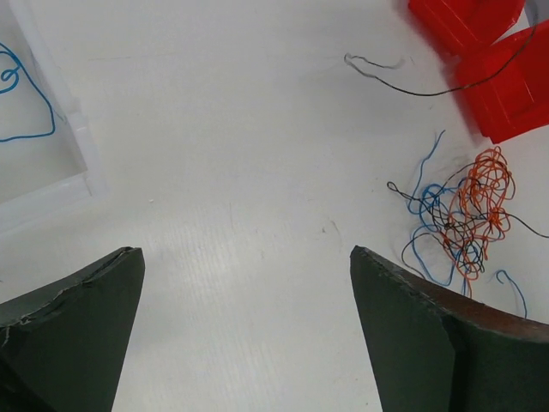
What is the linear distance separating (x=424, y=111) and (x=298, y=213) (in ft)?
0.78

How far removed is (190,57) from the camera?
0.37 meters

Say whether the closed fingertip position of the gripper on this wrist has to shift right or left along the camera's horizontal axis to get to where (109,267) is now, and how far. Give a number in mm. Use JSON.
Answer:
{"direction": "left", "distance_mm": 40}

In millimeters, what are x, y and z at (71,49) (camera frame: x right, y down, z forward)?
(-183, -141, 322)

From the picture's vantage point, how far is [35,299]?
8.6 cm

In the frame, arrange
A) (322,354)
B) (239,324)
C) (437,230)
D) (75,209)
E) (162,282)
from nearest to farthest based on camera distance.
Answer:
1. (75,209)
2. (162,282)
3. (239,324)
4. (322,354)
5. (437,230)

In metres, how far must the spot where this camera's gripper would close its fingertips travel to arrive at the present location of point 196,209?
0.21

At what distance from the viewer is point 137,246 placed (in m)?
0.32

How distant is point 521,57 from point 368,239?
1.338ft

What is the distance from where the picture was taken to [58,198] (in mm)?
268

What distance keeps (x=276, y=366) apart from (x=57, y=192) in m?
0.25

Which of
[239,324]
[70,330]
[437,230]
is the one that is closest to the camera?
[70,330]

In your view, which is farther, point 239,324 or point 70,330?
point 239,324

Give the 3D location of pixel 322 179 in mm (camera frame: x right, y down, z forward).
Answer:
(53, -29, 417)

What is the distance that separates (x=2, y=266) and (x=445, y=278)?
0.47 meters

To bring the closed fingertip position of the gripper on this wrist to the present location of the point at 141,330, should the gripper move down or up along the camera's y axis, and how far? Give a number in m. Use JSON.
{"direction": "down", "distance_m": 0.088}

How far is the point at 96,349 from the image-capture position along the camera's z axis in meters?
0.10

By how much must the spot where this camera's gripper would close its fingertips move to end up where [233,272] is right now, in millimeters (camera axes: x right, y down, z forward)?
(-28, 44, 209)

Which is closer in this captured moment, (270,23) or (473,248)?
(270,23)

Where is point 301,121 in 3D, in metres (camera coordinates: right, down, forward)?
(0.029, -0.093, 0.416)

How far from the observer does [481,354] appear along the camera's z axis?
0.07m

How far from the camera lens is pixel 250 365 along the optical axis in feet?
1.15

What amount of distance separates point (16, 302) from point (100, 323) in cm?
2.5

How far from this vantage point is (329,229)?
0.41 metres

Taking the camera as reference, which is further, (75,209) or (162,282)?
(162,282)

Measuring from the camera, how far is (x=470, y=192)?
506 millimetres

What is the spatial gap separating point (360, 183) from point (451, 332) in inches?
14.62
